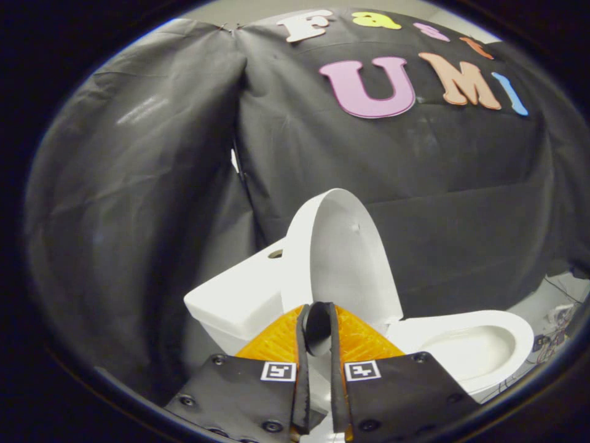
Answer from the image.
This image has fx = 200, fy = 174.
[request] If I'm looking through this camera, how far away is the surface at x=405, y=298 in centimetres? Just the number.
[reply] 61.6
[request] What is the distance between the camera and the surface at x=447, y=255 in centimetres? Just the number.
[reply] 55.1
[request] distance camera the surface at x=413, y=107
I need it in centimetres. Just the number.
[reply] 48.0
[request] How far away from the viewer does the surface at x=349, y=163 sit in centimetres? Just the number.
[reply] 59.1
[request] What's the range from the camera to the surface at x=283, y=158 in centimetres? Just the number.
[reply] 62.7
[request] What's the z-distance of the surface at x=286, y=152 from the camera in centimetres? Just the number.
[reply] 62.2
